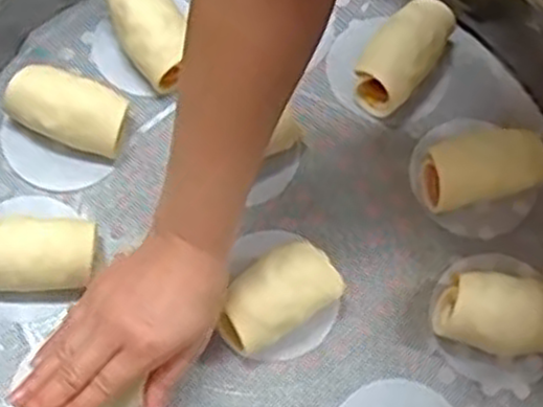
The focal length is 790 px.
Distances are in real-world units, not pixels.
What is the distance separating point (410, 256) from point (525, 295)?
0.090 metres

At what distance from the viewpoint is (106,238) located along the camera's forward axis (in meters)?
0.603

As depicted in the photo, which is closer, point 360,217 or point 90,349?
point 90,349

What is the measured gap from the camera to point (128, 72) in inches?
25.88

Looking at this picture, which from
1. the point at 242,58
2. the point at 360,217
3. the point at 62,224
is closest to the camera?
the point at 242,58

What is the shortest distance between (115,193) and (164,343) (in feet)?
0.589

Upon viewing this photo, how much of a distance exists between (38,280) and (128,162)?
5.07 inches

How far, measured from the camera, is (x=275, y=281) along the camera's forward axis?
55.5cm

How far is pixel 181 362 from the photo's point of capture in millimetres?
496

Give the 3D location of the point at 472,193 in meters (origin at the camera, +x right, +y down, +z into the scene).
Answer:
(0.148, -0.007, 0.599)

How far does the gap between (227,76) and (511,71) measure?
326 mm

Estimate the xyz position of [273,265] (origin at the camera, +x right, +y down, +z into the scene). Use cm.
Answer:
(0.1, 4.4, 56.1)

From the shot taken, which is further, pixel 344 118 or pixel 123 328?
pixel 344 118

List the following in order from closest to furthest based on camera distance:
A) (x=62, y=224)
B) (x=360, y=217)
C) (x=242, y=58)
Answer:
(x=242, y=58)
(x=62, y=224)
(x=360, y=217)

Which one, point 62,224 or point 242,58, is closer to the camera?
point 242,58

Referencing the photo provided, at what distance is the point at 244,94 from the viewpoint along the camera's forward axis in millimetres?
457

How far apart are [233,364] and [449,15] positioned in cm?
33.1

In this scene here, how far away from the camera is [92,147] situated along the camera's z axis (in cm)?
60.4

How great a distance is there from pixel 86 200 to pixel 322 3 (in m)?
0.264

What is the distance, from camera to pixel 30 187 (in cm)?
61.3

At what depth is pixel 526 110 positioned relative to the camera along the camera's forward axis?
26.46 inches

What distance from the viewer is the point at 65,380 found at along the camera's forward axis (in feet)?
1.566

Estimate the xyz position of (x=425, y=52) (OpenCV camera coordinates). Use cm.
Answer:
(11.9, -11.8, 63.4)
